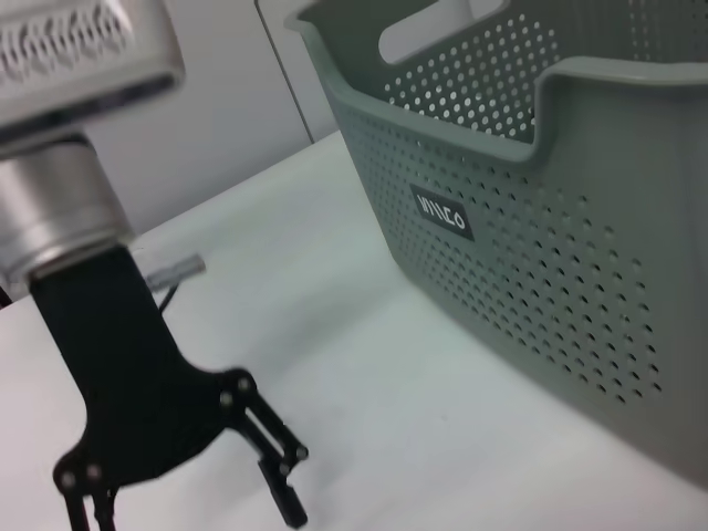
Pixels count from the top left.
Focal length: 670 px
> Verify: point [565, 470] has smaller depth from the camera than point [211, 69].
Yes.
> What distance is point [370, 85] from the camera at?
48.4 cm.
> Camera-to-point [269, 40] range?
75.2 cm.
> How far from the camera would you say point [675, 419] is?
26.4 cm.
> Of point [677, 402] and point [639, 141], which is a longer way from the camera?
Point [677, 402].
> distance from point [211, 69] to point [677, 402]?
62.3 cm.
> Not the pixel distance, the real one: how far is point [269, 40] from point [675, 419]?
62.3 cm.
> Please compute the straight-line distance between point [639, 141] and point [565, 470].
17.7 cm.
